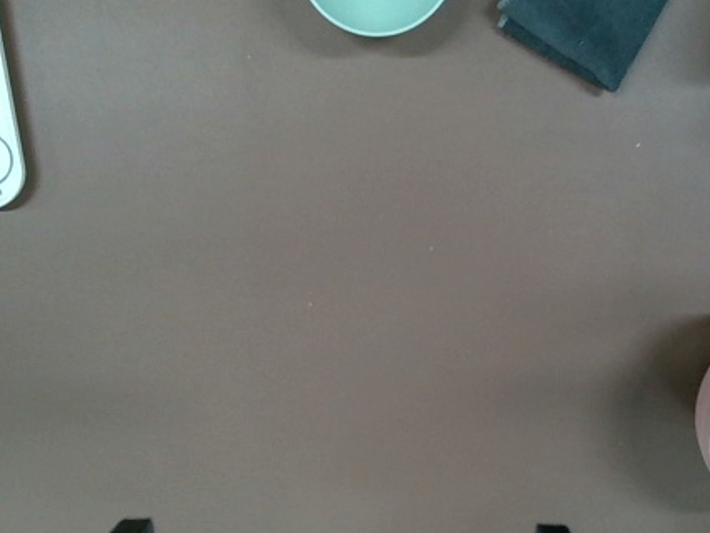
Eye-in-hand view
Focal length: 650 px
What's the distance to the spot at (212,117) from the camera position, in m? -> 0.549
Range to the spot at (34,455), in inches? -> 24.1
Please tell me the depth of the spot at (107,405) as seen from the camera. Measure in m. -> 0.599
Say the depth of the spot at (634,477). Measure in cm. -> 59.2
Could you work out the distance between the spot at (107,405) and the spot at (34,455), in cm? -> 9.0
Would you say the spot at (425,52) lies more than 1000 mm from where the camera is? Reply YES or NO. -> NO
